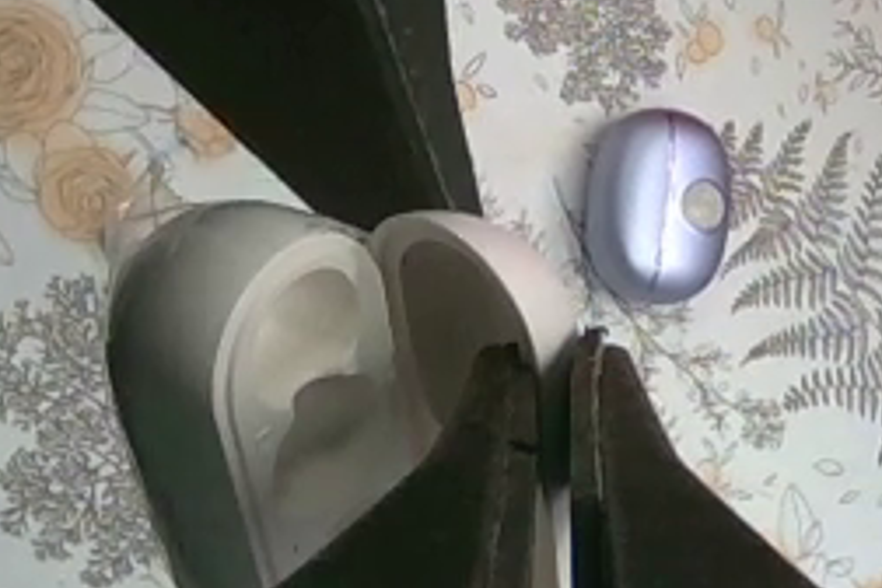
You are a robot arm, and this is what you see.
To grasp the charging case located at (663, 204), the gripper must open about 48 mm.
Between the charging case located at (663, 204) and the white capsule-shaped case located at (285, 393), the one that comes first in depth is the white capsule-shaped case.
